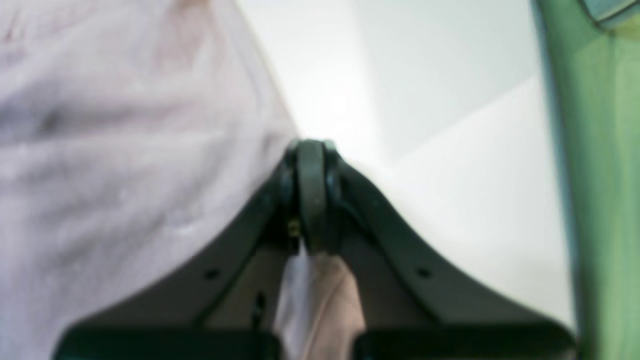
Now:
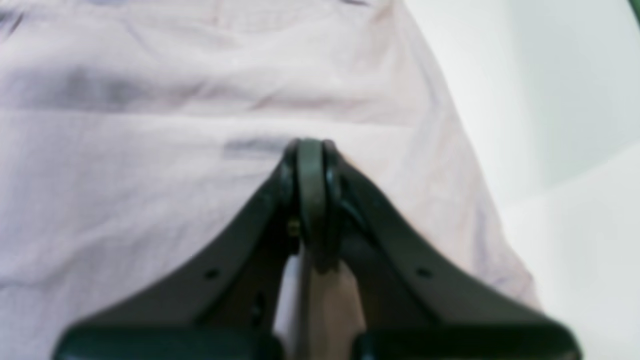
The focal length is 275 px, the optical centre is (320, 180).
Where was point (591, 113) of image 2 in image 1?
[438, 101]
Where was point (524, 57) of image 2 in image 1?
[373, 53]
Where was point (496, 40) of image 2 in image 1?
[345, 37]
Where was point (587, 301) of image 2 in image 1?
hidden
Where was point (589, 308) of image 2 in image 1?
hidden
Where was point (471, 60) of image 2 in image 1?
[320, 60]
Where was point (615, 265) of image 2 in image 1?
[461, 237]
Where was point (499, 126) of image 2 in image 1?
[351, 124]
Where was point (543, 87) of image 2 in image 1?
[393, 80]
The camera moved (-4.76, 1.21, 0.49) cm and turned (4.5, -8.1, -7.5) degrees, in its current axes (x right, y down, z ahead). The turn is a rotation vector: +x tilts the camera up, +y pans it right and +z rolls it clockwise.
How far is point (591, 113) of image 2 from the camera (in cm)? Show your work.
In image 1: (438, 101)
Lens distortion: small
Corrected for the turn = (438, 101) rotated by (-4.5, 8.1, 7.5) degrees = (493, 138)
Disparity in x = 493 - 591 = -98 px
Pixels from centre = 493 - 320 = 173 px
Depth = (focal length * move right - pixels from centre * move ahead) / disparity = (275 * (-4.76) - 173 * 0.49) / (-98) = (-1309 - 84.77) / (-98) = -1393.77 / (-98) = 14.2 cm
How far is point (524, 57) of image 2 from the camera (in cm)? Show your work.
In image 1: (373, 53)
Lens distortion: small
Corrected for the turn = (373, 53) rotated by (-4.5, 8.1, 7.5) degrees = (427, 84)
Disparity in x = 427 - 524 = -97 px
Pixels from centre = 427 - 320 = 107 px
Depth = (focal length * move right - pixels from centre * move ahead) / disparity = (275 * (-4.76) - 107 * 0.49) / (-97) = (-1309 - 52.43) / (-97) = -1361.43 / (-97) = 14.0 cm
